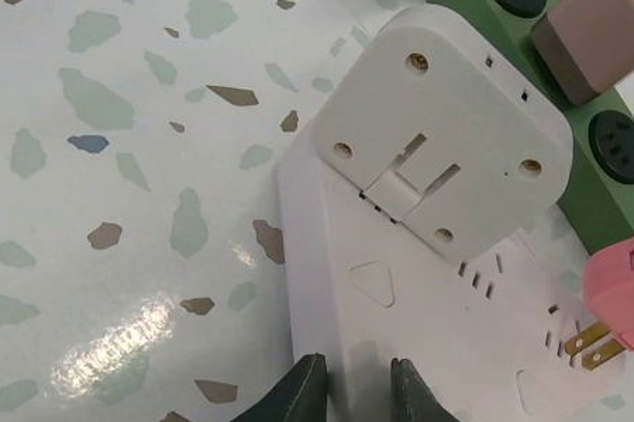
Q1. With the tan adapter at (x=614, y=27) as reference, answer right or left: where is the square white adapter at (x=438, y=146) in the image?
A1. left

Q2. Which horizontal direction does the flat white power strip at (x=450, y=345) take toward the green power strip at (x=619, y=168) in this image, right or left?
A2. right

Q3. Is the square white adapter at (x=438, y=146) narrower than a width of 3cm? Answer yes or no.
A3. no

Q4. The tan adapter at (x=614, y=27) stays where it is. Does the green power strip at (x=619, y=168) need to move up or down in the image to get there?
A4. up

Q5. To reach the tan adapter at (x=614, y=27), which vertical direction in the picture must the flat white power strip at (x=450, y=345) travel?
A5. up

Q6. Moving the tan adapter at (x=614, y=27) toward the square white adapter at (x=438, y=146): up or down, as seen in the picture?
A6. down

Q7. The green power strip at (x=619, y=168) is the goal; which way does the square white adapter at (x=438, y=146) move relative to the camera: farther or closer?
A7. farther

